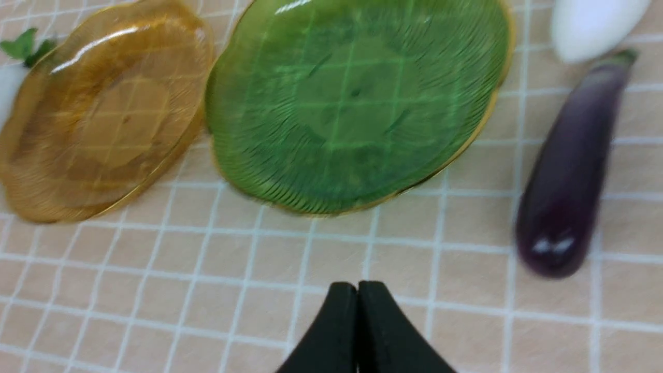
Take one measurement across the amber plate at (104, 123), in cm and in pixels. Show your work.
True size ≈ 25.2 cm
Opposite edges: (8, 200), (206, 23)
Size in pixels = sqrt((206 - 8)^2 + (200 - 23)^2) = 266 px
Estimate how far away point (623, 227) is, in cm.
29.5
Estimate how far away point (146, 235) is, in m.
0.42
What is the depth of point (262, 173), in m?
0.39
